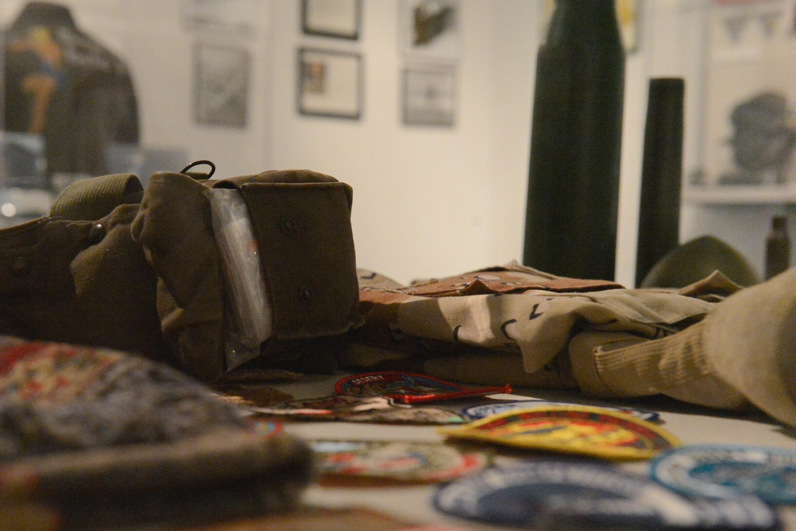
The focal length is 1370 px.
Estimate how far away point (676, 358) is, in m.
0.535
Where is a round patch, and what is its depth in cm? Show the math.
Position in the image: (592, 499)
Endpoints: (440, 490), (776, 517)
Size in pixels = sqrt((776 - 440)^2 + (517 - 490)^2) = 337 px
Actual size ≈ 9.7 cm
Distance from the camera = focal length * actual size / size in pixels = 1370 * 9.7 / 337 = 39.4 cm
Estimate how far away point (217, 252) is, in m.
0.577
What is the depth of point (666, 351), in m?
0.539
